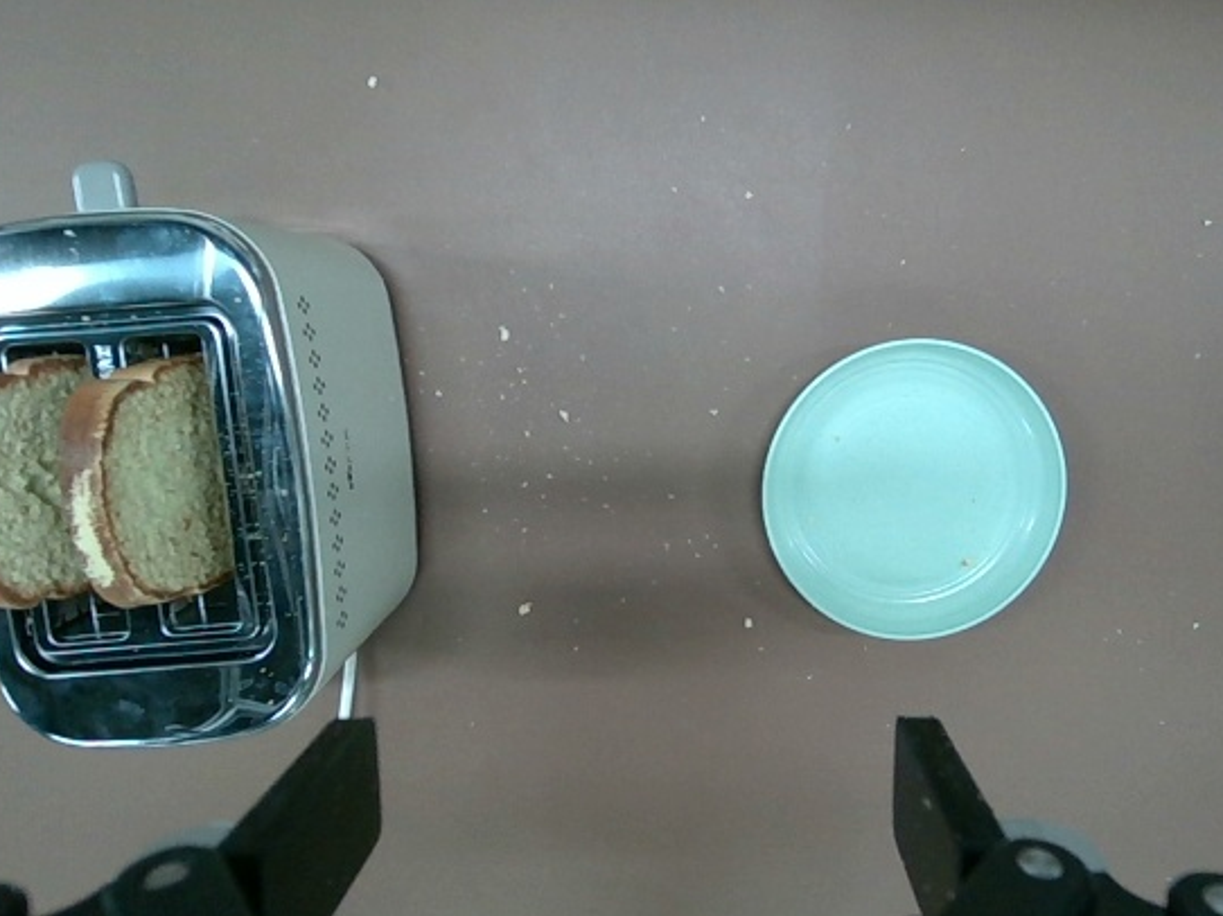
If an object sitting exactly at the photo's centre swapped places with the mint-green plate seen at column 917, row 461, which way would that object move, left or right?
Right
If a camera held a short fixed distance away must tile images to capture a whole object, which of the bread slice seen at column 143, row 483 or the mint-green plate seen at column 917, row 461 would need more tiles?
The mint-green plate
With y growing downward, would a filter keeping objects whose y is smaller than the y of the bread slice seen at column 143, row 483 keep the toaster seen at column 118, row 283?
Yes
